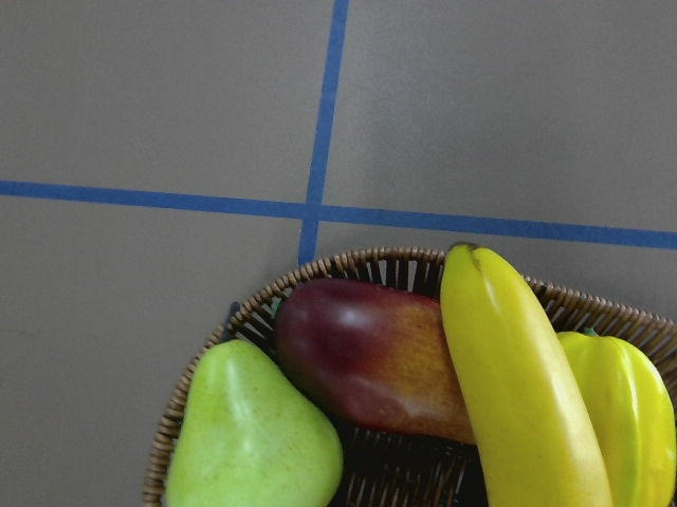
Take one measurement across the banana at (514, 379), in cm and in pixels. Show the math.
True size ≈ 4.1 cm
Edge pixels: (463, 393), (568, 366)
Size in the image = sqrt((568 - 463)^2 + (393 - 366)^2) = 108 px
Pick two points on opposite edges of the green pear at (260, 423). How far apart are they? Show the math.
True size ≈ 6.4 cm
Edge pixels: (183, 423), (330, 423)
Size in the image = 330 - 183 = 147 px
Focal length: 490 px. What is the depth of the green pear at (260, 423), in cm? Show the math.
Depth = focal length * true size / size in the image = 490 * 6.4 / 147 = 21.3 cm
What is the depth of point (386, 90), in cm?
31.1
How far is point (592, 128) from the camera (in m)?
0.296
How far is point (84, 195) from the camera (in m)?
0.309
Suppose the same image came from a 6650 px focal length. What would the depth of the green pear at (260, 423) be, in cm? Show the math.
Depth = focal length * true size / size in the image = 6650 * 6.4 / 147 = 289.5 cm
